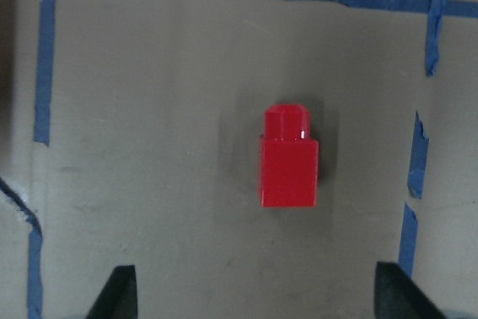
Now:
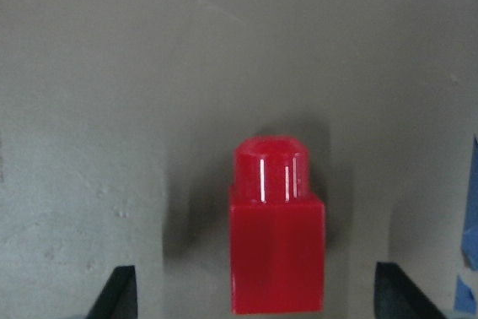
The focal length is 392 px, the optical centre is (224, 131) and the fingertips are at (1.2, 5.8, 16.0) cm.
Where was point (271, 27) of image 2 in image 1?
[290, 38]
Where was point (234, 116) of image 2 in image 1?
[264, 92]
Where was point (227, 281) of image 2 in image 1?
[254, 198]
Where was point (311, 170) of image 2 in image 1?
[311, 126]
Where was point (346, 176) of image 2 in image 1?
[333, 134]
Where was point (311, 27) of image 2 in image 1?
[314, 39]
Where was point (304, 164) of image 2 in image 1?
[307, 120]
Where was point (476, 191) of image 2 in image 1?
[417, 146]
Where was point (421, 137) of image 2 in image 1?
[382, 110]
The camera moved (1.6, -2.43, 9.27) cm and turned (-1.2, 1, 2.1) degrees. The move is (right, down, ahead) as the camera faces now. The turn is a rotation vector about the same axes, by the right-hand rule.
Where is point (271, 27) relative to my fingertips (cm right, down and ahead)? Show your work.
In image 1: (290, 38)
Lens distortion: small
Without the rotation = (290, 38) rotated by (1.2, -1, -2.1) degrees = (280, 27)
Disparity in x = 280 − 271 = 9 px, too small to triangulate
Depth by eye ≈ 15.1 cm
Right of the camera = (x − centre x) × depth ÷ focal length = (271 − 224) × 15.1 ÷ 392 = 1.8 cm
Down from the camera = (y − centre y) × depth ÷ focal length = (27 − 131) × 15.1 ÷ 392 = -4.0 cm
Offset = (right, down, depth) − fingertips = (1.8, -4.0, 15.1) − (1.2, 5.8, 16.0) = (0.6, -9.8, -0.9) cm
Between the fingers? no
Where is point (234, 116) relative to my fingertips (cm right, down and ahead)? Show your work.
In image 1: (264, 92)
Lens distortion: small
Without the rotation = (264, 92) rotated by (1.2, -1, -2.1) degrees = (256, 82)
Disparity in y = 82 − 116 = -34 px
Pixels from centre = 82 − 131 = -49 px
Depth = (focal length × move down − pixels from centre × move ahead) ÷ disparity = (392 × (-2.43) − (-49) × 9.27) ÷ (-34) = (-952.56 − (-454.23)) ÷ (-34) = -498.33 ÷ (-34) = 14.7 cm
Right of the camera = (x − centre x) × depth ÷ focal length = (234 − 224) × 14.7 ÷ 392 = 0.4 cm
Down from the camera = (y − centre y) × depth ÷ focal length = (116 − 131) × 14.7 ÷ 392 = -0.6 cm
Offset = (right, down, depth) − fingertips = (0.4, -0.6, 14.7) − (1.2, 5.8, 16.0) = (-0.8, -6.4, -1.3) cm
Between the fingers? no
